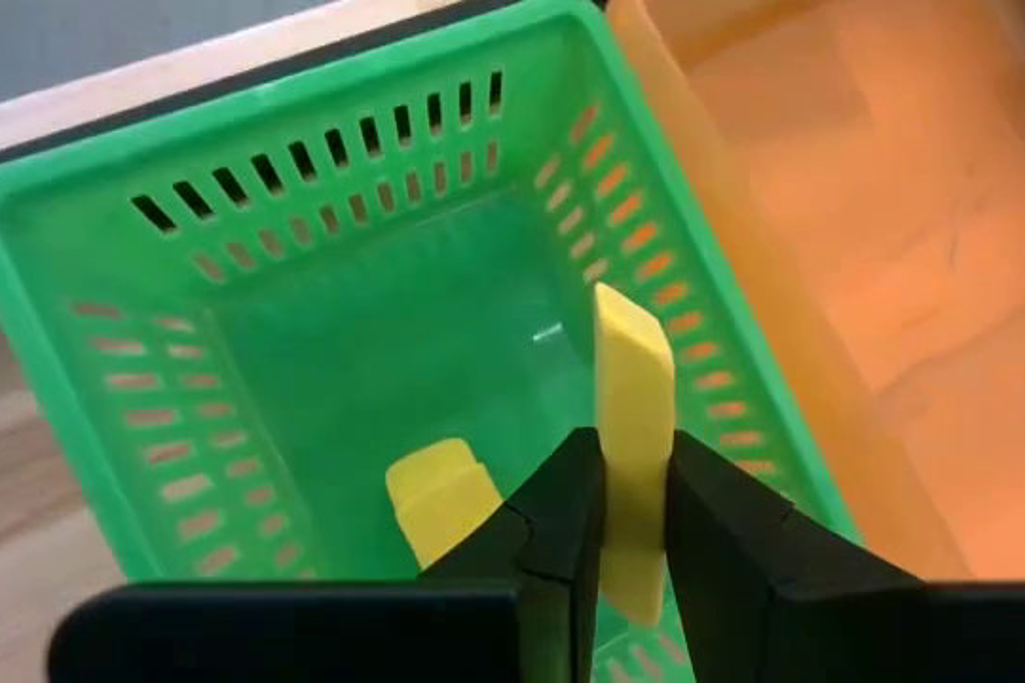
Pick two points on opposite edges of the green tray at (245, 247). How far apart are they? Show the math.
Real size ~ 11.3 cm
Opposite edges: (70, 460), (721, 259)
Apparent size = sqrt((721 - 70)**2 + (460 - 259)**2) = 681 px
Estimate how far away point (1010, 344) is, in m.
0.212
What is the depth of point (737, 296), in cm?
11.9
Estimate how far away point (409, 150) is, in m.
0.134
